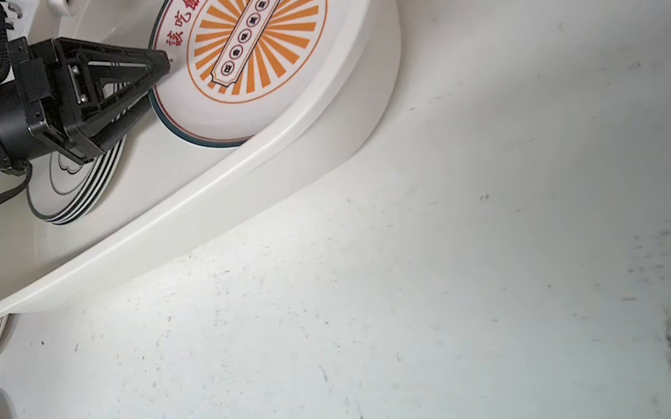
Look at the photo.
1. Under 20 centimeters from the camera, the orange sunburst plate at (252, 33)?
no
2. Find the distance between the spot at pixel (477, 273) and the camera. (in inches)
9.3 inches
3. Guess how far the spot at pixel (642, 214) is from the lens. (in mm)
216 millimeters
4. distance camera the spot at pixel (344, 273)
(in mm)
269 millimeters
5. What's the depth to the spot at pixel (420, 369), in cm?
23.7 centimeters
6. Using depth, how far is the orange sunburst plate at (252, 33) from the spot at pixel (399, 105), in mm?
131 millimeters
